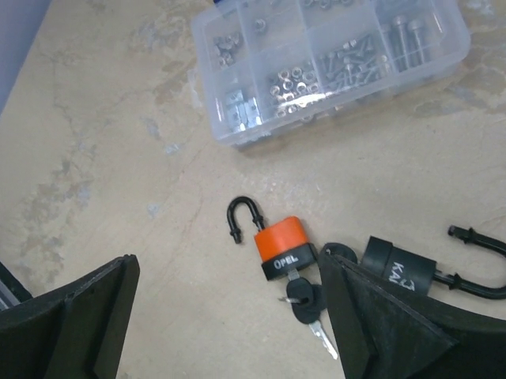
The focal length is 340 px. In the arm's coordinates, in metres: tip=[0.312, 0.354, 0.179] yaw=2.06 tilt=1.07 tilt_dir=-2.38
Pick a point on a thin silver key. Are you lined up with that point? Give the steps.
Thin silver key: pixel (317, 328)
Spot straight below the gripper: (307, 257)
Gap right in the image ~ -0.001 m
Gap up in the image ~ -0.057 m
Image right, in the arm's axes = (cos(yaw), sin(yaw)) = (cos(2.06), sin(2.06)) = (-0.470, 0.883)
Image up, in the arm's axes = (-sin(yaw), cos(yaw)) = (-0.883, -0.470)
Move = gap right * image right + gap up * image up = -0.001 * (-0.470, 0.883) + (-0.057) * (-0.883, -0.470) = (0.051, 0.026) m
New position = tip + move = (0.312, 0.354) + (0.051, 0.026) = (0.363, 0.380) m
Distance to move = sqrt(0.051**2 + 0.026**2) = 0.057 m
Lined up (within 0.02 m)? 0.057 >= 0.02, so no
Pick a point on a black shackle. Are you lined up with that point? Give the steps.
Black shackle: pixel (240, 200)
Spot straight below the gripper: (307, 257)
Gap right in the image ~ -0.065 m
Gap up in the image ~ 0.053 m
Image right, in the arm's axes = (cos(yaw), sin(yaw)) = (cos(2.06), sin(2.06)) = (-0.470, 0.883)
Image up, in the arm's axes = (-sin(yaw), cos(yaw)) = (-0.883, -0.470)
Move = gap right * image right + gap up * image up = -0.065 * (-0.470, 0.883) + 0.053 * (-0.883, -0.470) = (-0.016, -0.082) m
New position = tip + move = (0.312, 0.354) + (-0.016, -0.082) = (0.296, 0.272) m
Distance to move = sqrt((-0.016)**2 + (-0.082)**2) = 0.084 m
Lined up (within 0.02 m)? 0.084 >= 0.02, so no
